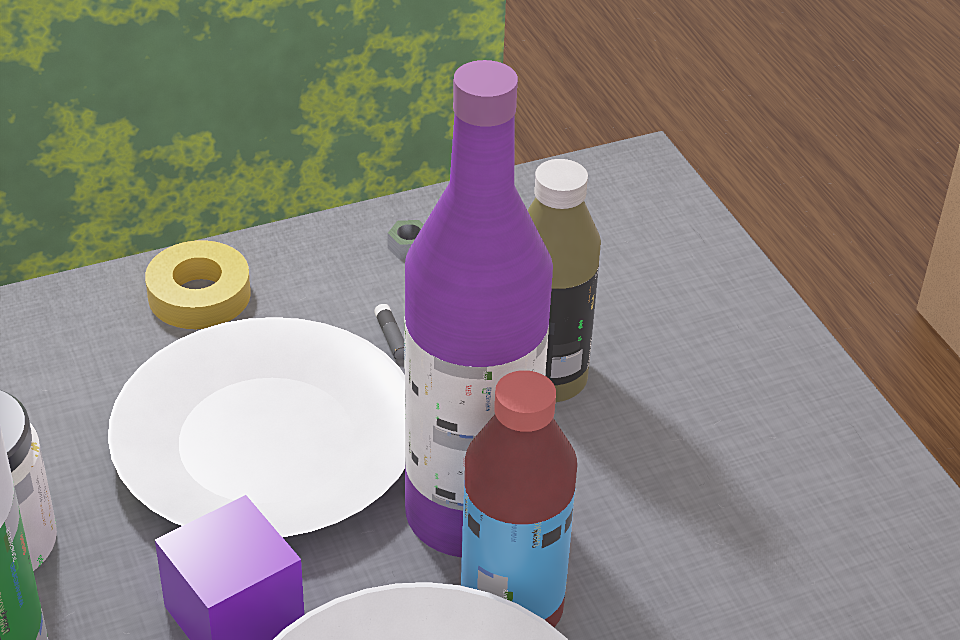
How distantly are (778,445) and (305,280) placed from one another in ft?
1.088

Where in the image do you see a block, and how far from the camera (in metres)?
[230,576], 0.905 metres

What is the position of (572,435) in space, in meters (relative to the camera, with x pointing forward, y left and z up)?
(1.065, -0.056, -0.071)

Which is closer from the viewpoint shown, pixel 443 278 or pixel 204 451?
pixel 443 278

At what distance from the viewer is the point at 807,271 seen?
8.070ft

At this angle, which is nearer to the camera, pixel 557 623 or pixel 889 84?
pixel 557 623

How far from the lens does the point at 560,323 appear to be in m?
1.041

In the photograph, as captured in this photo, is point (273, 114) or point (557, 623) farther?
point (273, 114)

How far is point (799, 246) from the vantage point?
2500 mm

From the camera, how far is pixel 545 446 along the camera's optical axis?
0.867 metres

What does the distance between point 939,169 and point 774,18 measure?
45.9 cm

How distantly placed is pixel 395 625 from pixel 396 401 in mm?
180

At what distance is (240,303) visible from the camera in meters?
1.134

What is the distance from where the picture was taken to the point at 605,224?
1.218m

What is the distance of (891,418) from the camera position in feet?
3.556

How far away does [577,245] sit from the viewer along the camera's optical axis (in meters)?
1.010

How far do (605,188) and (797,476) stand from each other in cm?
29.5

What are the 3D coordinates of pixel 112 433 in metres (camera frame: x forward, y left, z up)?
(1.030, 0.217, -0.067)
